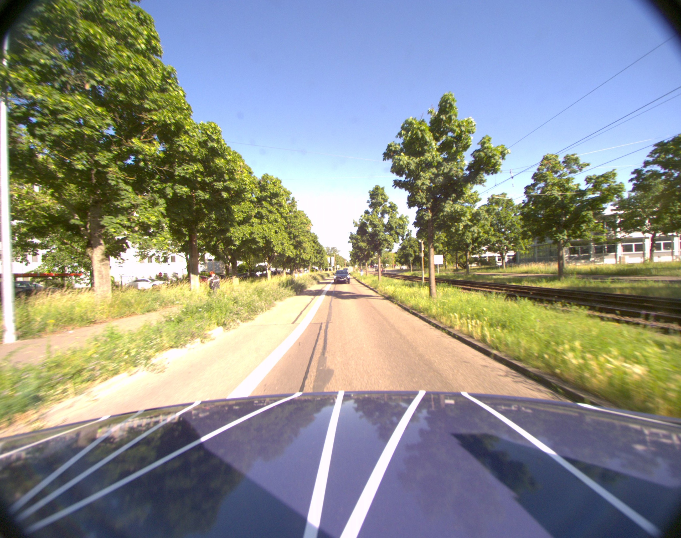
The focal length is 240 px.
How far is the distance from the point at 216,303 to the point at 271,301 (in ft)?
7.84

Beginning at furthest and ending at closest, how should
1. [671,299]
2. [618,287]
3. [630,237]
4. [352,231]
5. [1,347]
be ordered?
[630,237]
[352,231]
[618,287]
[671,299]
[1,347]

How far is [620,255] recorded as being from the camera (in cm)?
3931

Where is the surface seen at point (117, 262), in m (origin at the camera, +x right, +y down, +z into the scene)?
(-8.63, -0.36, 9.20)

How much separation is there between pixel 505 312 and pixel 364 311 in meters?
4.63

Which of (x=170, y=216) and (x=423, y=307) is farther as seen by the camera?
(x=170, y=216)

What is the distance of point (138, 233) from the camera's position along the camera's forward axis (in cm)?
978

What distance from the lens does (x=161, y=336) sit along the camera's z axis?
4822mm

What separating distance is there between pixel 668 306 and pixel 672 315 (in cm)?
197

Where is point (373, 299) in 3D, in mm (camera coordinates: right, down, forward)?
(1692, 1480, 12855)

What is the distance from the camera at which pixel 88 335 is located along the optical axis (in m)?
6.43

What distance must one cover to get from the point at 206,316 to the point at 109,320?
12.1 feet

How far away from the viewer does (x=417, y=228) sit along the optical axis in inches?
432

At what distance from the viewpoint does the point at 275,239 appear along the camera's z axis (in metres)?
18.8

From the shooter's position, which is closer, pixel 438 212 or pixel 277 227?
pixel 438 212

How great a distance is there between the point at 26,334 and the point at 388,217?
21.0 meters

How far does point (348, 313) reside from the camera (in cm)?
908

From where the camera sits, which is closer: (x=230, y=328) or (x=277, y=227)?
(x=230, y=328)

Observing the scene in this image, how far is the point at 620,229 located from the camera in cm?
3511

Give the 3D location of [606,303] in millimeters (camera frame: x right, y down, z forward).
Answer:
(10432, 1270, 9429)

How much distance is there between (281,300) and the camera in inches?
494

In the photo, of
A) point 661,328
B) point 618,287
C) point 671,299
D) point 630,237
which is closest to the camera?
point 661,328

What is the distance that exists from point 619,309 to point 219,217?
55.5 ft
